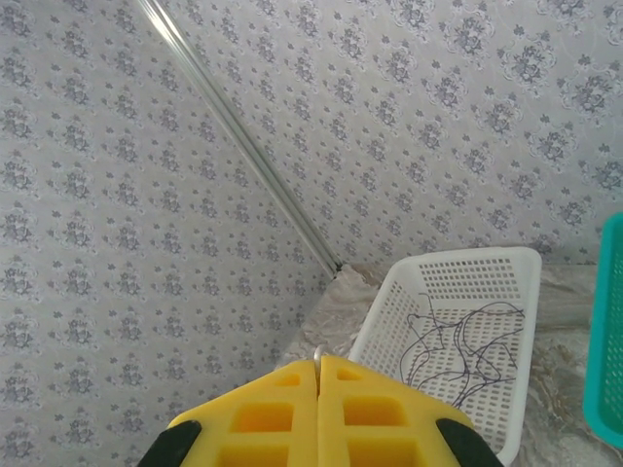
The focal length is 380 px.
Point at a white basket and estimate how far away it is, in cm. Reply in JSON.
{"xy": [407, 341], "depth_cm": 69.7}
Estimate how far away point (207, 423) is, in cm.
6.3
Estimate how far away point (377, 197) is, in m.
0.830
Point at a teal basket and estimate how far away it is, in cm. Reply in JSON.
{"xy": [604, 372], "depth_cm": 41.5}
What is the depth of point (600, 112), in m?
0.494
